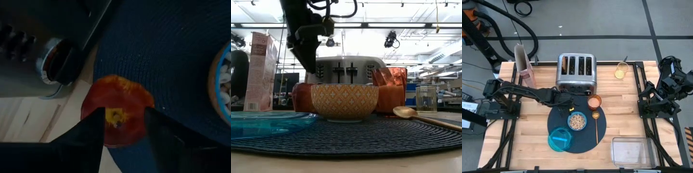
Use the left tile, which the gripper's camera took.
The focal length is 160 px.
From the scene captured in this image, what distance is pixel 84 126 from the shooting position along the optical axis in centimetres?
7.3

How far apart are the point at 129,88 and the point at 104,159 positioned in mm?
137

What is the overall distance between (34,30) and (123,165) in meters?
0.189

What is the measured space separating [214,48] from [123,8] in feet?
0.423

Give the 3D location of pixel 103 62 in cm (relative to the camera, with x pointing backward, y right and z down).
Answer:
(-21.8, -1.7, -3.4)

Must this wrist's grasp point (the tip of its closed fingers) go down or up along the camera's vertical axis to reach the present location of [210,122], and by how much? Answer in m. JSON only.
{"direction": "down", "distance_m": 0.024}

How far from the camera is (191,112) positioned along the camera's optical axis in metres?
0.196

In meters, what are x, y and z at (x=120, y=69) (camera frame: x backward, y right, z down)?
(-0.213, 0.006, -0.023)

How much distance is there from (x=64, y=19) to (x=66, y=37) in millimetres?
21

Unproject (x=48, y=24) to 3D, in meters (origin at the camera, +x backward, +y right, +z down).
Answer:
(-0.125, -0.054, -0.050)

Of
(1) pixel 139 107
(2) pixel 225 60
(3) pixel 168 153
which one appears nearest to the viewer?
(3) pixel 168 153

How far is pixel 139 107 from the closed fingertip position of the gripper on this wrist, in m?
0.015

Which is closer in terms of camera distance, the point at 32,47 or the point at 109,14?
the point at 32,47

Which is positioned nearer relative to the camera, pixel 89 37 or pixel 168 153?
pixel 168 153

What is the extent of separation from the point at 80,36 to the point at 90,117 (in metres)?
0.117

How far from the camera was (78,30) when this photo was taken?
0.165 meters

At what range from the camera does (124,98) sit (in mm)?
119

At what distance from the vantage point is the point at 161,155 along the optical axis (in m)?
0.079

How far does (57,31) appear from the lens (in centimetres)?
13.8

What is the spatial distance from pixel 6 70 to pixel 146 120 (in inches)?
4.30

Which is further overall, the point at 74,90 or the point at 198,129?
the point at 74,90

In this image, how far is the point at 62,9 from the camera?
12.7cm

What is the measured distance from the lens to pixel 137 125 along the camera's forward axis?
119 mm

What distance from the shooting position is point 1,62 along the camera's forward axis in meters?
0.107

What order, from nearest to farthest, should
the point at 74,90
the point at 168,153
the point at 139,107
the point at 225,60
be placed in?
the point at 168,153 < the point at 139,107 < the point at 225,60 < the point at 74,90

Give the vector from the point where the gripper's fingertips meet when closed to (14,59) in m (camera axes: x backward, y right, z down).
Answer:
(-0.006, -0.084, -0.040)

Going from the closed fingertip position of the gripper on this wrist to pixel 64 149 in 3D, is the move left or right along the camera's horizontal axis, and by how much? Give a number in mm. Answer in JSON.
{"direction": "left", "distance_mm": 21}
